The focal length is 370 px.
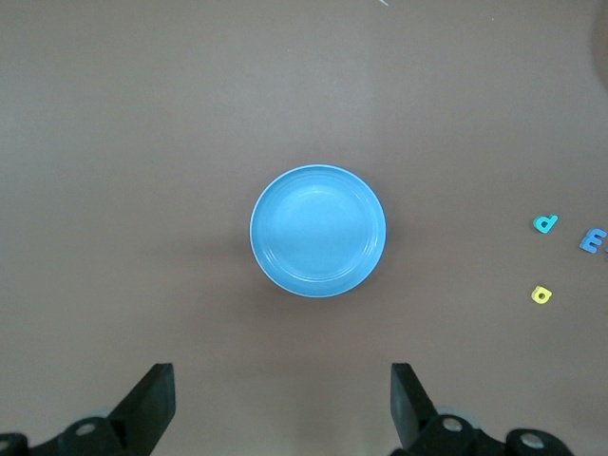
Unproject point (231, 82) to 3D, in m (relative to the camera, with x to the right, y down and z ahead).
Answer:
(-0.106, -0.211, 0.515)

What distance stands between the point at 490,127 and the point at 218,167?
40.2 centimetres

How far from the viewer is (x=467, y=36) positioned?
0.508 m

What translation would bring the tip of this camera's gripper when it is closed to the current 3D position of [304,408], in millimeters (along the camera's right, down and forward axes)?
(6, 235, 452)

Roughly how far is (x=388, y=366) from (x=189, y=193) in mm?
418

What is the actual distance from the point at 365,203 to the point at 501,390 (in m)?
0.399

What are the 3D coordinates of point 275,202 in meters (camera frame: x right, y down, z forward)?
(-0.047, -0.043, 0.542)

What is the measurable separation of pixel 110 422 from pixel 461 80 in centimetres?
56.5

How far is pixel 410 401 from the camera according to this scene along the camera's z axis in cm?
11.9

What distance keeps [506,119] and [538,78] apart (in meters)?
0.069

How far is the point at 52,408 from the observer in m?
0.609

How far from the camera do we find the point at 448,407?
618 millimetres

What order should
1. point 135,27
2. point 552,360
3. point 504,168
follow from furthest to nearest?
point 552,360 → point 504,168 → point 135,27

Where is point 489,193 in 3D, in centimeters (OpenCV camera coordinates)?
(27.5, -5.8, 55.1)

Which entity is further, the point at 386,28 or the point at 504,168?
the point at 504,168

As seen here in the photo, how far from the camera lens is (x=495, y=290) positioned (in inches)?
22.84

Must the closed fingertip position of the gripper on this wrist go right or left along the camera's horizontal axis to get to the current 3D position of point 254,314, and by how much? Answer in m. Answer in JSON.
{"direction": "left", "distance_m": 0.073}

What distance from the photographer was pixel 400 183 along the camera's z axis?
54.6cm

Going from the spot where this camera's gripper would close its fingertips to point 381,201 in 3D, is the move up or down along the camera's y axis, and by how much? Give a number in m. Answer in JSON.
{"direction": "up", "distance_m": 0.108}

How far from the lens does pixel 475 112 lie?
0.528 m

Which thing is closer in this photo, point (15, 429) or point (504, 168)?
point (504, 168)

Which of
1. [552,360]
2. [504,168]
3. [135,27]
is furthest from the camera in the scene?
[552,360]

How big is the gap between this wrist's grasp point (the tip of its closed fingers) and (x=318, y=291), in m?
0.393

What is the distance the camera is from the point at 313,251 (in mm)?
559

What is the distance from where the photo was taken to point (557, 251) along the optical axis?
57.0 cm

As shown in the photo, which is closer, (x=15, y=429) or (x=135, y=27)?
(x=135, y=27)

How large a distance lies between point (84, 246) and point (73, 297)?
0.284 ft
